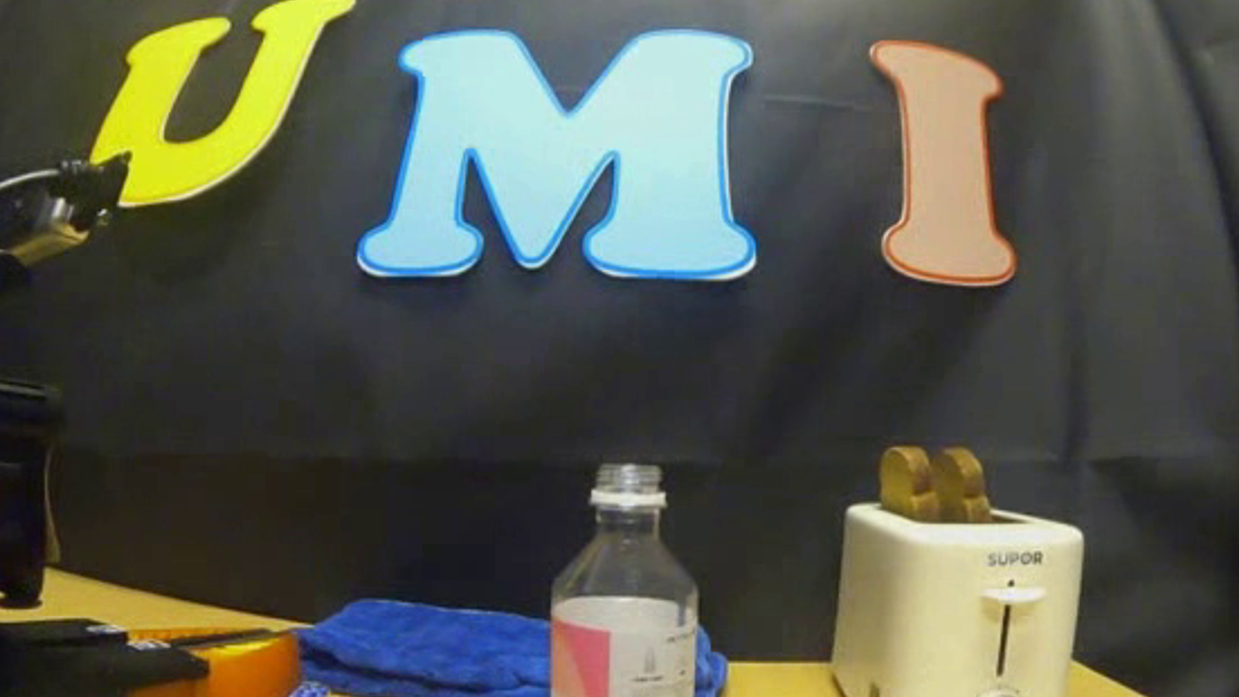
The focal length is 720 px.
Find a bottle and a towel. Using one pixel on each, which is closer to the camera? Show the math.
Bottle: pixel (619, 590), depth ≈ 25.3 cm
Towel: pixel (430, 657), depth ≈ 45.5 cm
Depths: 25.3 < 45.5
Closer to the camera: bottle
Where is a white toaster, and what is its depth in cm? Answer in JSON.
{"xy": [950, 590], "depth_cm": 35.7}
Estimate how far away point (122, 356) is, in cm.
56.0
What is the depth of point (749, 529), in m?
0.589
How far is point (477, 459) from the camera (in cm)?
57.6
